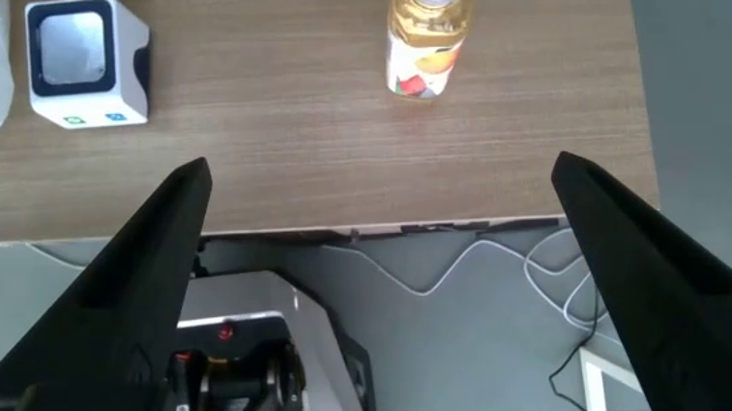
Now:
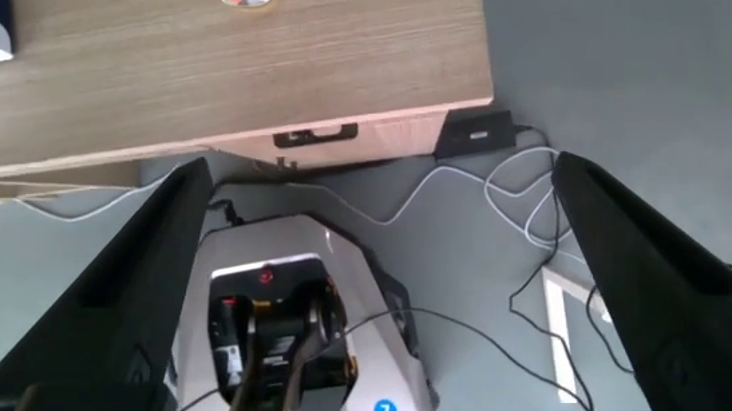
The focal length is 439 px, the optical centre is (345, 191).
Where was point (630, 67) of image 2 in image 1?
[666, 158]
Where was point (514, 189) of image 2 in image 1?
[553, 267]
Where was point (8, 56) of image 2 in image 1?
[142, 121]
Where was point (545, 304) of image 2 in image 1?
[583, 386]
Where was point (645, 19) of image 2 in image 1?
[678, 114]
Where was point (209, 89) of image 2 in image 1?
[366, 175]
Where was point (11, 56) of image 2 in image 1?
[144, 121]
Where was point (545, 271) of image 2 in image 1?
[583, 351]
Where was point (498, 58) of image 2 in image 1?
hidden
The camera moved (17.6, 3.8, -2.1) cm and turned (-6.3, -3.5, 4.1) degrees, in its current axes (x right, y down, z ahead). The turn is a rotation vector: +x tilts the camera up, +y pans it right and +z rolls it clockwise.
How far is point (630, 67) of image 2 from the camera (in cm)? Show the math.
Match in image 1: (666, 158)
Lens distortion: small
Without the rotation = (666, 158) rotated by (6.3, 3.5, -4.1) degrees = (710, 80)
Parallax in x = 710 - 630 = 80 px
Pixels from centre = 710 - 345 = 365 px
Depth = (focal length * move right - pixels from centre * move ahead) / parallax = (439 * 17.6 - 365 * (-2.1)) / 80 = (7726.4 - (-766.5)) / 80 = 8492.9 / 80 = 106.2 cm
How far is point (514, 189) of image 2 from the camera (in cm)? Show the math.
Match in image 1: (553, 267)
Lens distortion: small
Without the rotation = (553, 267) rotated by (6.3, 3.5, -4.1) degrees = (588, 203)
Parallax in x = 588 - 514 = 74 px
Pixels from centre = 588 - 345 = 243 px
Depth = (focal length * move right - pixels from centre * move ahead) / parallax = (439 * 17.6 - 243 * (-2.1)) / 74 = (7726.4 - (-510.3)) / 74 = 8236.7 / 74 = 111.3 cm
